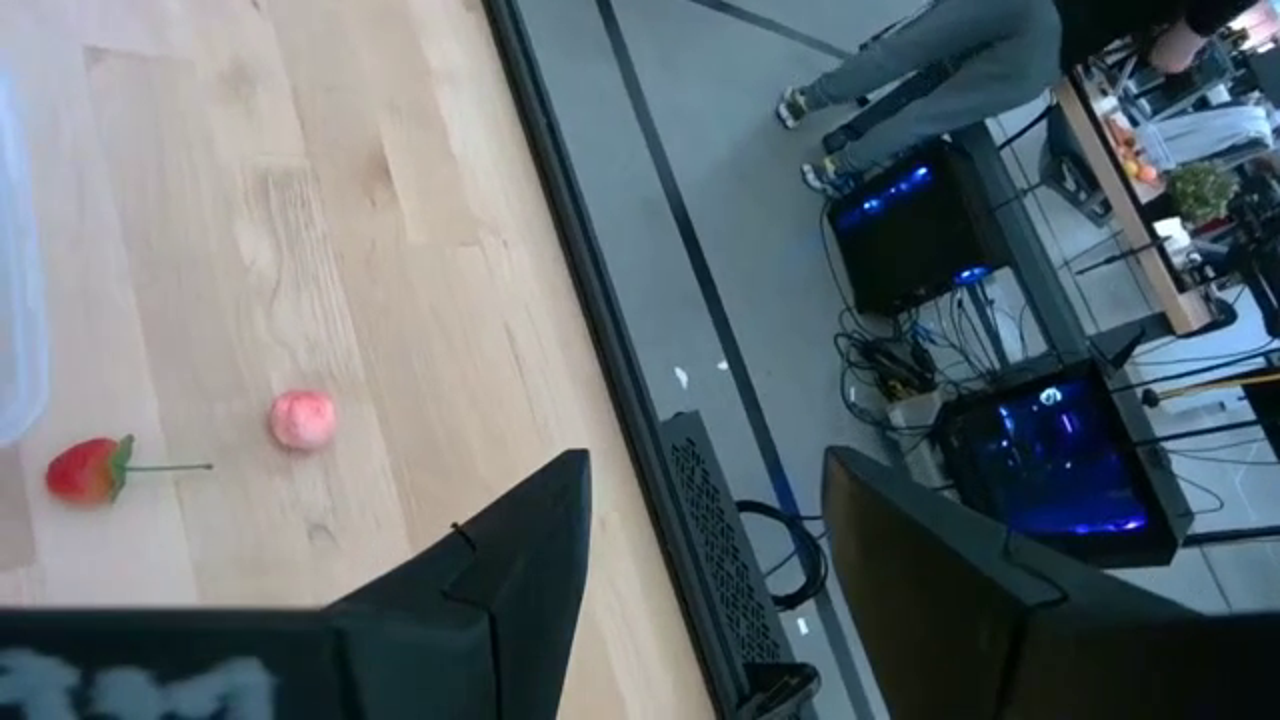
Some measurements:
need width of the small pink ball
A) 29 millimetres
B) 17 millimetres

A

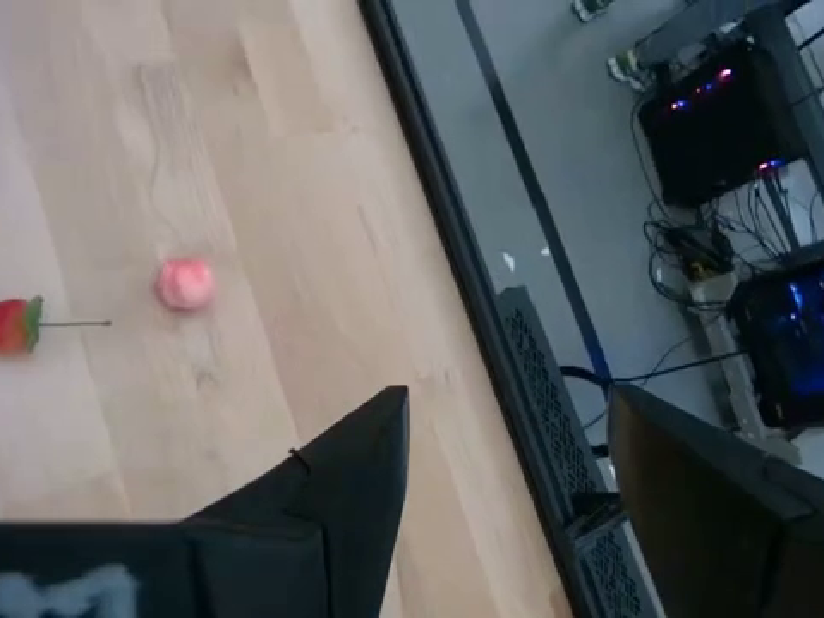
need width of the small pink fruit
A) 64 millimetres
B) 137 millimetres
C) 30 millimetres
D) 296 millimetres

C

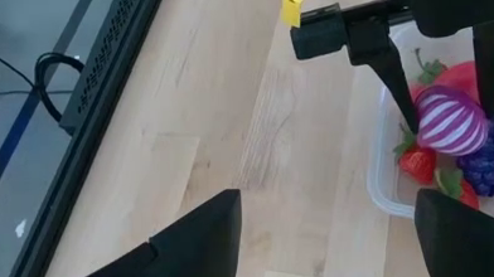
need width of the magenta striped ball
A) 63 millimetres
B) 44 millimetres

B

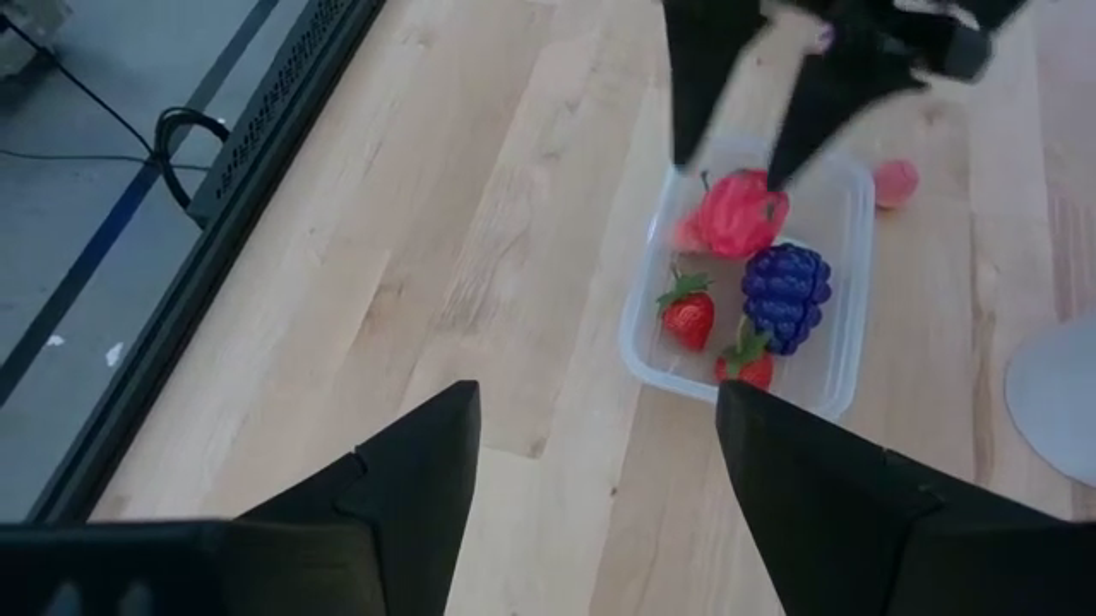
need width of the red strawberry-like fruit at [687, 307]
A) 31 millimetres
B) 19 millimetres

A

